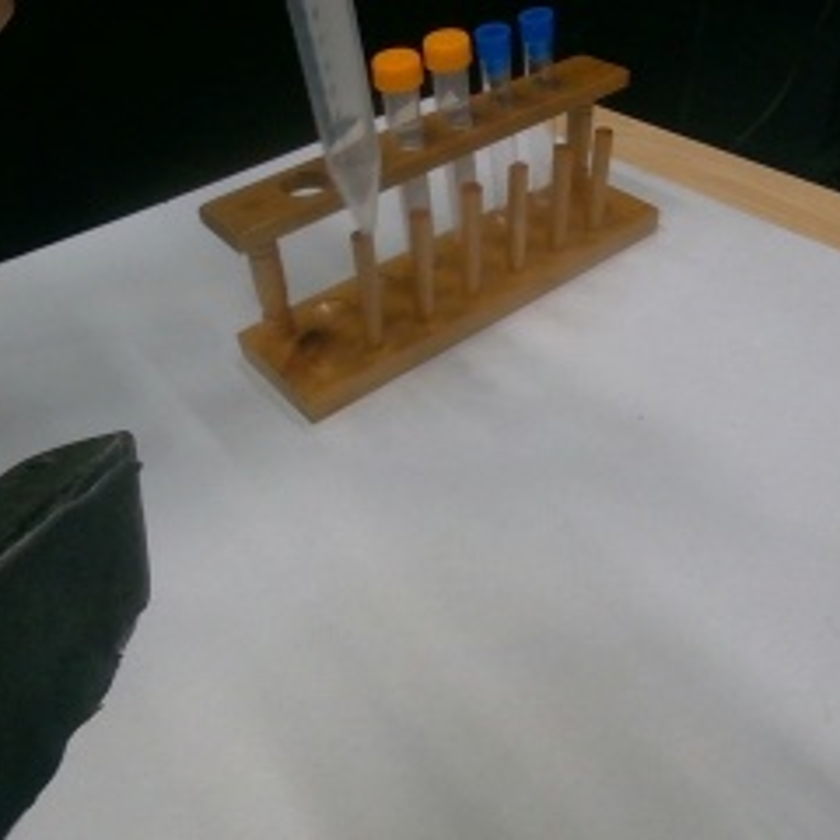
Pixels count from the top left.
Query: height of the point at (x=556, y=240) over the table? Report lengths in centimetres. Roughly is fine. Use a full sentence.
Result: The point at (x=556, y=240) is 2 cm above the table.
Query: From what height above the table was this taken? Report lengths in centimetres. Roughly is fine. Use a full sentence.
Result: The lens's height over the table is 24 cm.
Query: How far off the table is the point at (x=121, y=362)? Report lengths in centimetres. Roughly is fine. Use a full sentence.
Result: The point at (x=121, y=362) is 0 cm above the table.
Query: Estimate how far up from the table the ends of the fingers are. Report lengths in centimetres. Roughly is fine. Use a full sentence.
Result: To bring its tips level with the table, the hand must descend 16 cm.
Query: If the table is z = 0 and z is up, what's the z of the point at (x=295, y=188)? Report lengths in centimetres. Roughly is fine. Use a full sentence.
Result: Relative to the table, the height of the point at (x=295, y=188) is 8 cm.
